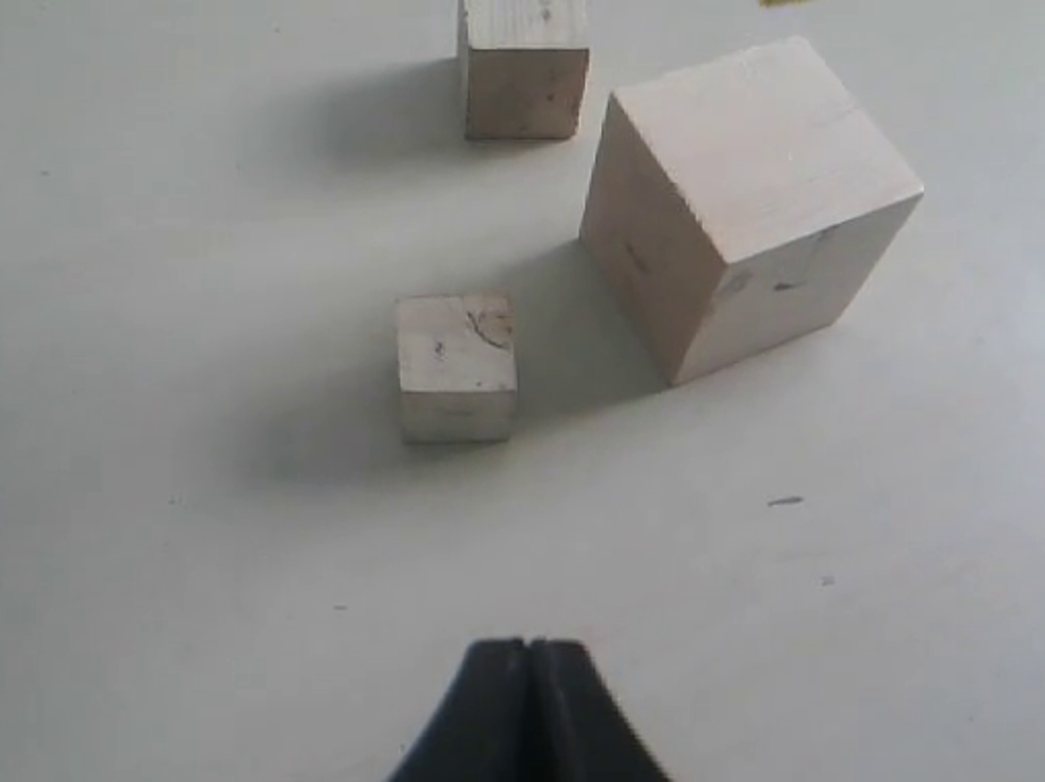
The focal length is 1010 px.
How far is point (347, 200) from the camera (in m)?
0.417
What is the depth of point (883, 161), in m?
0.343
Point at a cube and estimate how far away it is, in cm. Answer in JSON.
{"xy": [750, 196], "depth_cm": 33.1}
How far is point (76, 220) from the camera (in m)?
0.401
